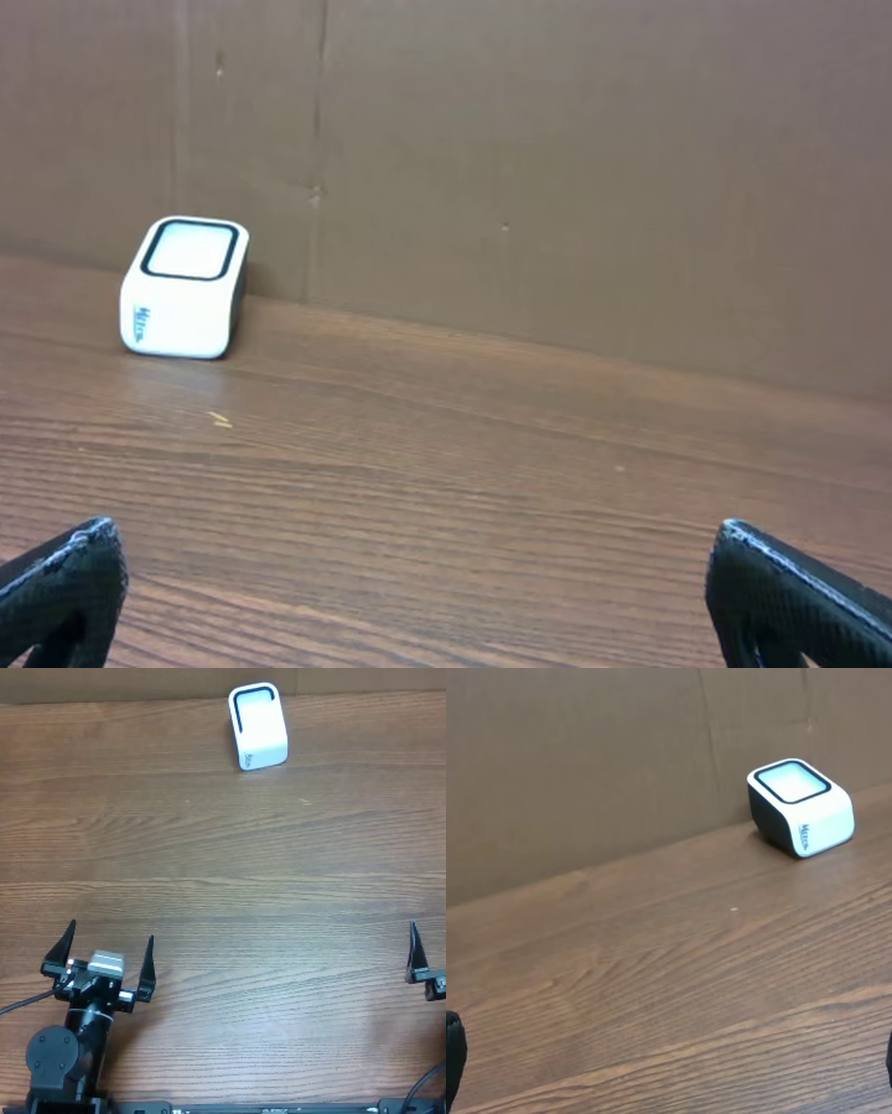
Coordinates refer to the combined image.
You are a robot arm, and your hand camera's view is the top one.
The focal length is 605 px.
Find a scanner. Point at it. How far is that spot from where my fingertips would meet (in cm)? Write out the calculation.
Where the fingertips would meet: pixel (411, 551), depth ≈ 9.5 cm
Scanner: pixel (183, 287), depth ≈ 49.7 cm
Forward = object depth − fingertip depth = 49.7 − 9.5 = 40.2 cm
Right of the fingertips ≈ -18.9 cm
Down from the fingertips ≈ -7.0 cm
Total distance = √(forward² + right² + down²) = √(40.2² + (-18.9)² + (-7.0)²) = 45.0 cm
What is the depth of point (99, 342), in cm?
51.9
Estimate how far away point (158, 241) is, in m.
0.54
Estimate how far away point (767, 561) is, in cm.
8.0
